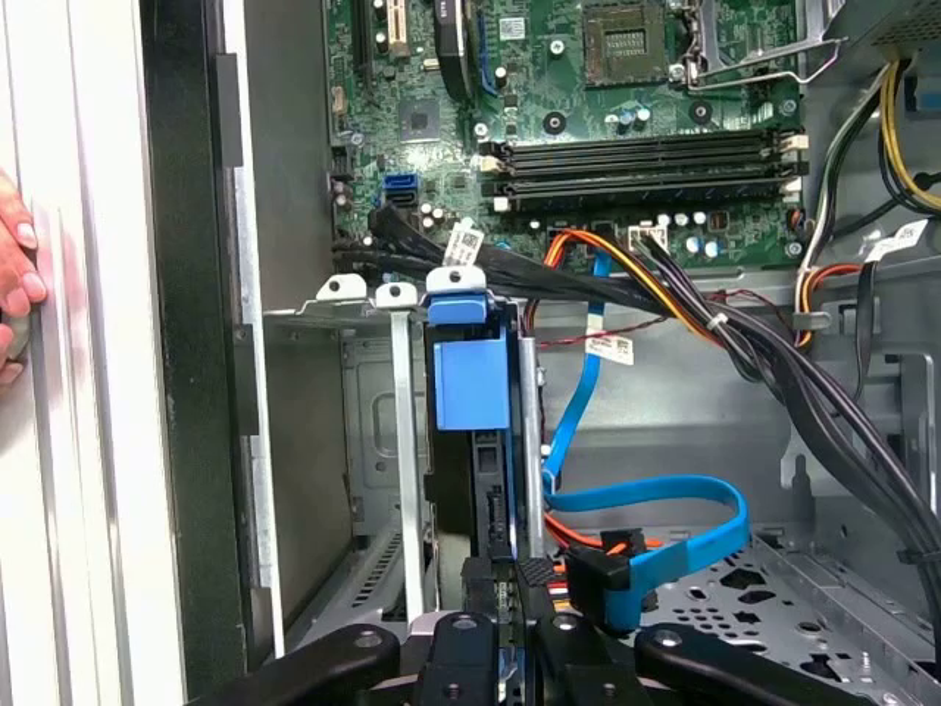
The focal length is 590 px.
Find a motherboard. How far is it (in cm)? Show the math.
Location: (531, 118)
Edge pixels: (333, 134), (802, 134)
Apparent span = 802 - 333 = 469 px
True span ~ 24.0 cm
Depth = focal length * true span / apparent span = 590 * 24.0 / 469 = 30.2 cm
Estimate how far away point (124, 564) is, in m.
0.353
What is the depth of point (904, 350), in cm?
22.8
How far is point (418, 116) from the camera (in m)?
0.311
